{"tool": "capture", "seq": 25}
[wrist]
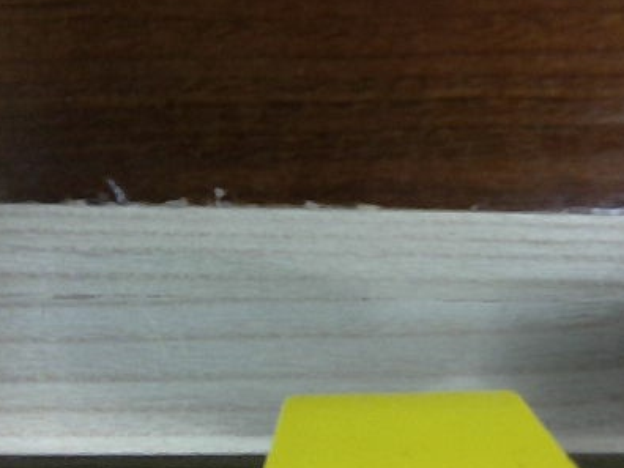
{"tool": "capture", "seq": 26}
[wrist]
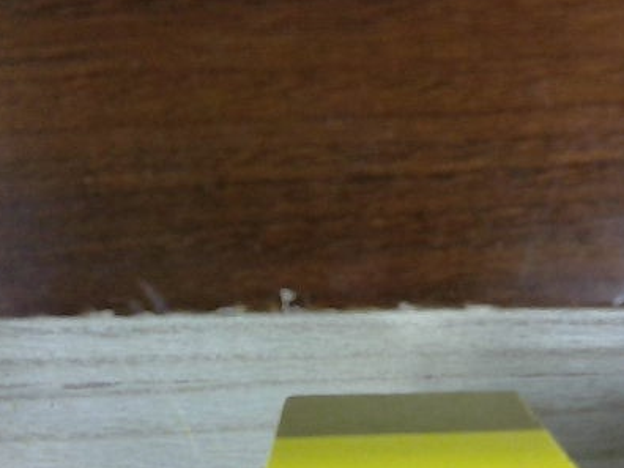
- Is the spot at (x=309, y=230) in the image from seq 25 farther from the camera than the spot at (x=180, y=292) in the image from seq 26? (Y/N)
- Y
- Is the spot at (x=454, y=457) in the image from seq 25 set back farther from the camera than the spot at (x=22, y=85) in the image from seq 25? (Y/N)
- N
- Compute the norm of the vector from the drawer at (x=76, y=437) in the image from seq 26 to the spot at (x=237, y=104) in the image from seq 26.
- about 13 cm
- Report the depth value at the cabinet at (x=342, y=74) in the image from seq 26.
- about 11 cm
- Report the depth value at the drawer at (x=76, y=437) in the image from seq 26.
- about 21 cm
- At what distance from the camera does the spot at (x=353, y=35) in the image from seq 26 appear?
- about 11 cm
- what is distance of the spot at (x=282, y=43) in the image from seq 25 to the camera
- about 15 cm
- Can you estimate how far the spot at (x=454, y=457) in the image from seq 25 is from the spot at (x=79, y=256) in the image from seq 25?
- about 16 cm
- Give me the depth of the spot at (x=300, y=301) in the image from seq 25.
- about 24 cm
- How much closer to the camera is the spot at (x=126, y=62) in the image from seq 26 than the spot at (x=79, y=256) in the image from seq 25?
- 13 cm
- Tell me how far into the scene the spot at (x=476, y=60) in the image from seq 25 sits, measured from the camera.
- about 15 cm
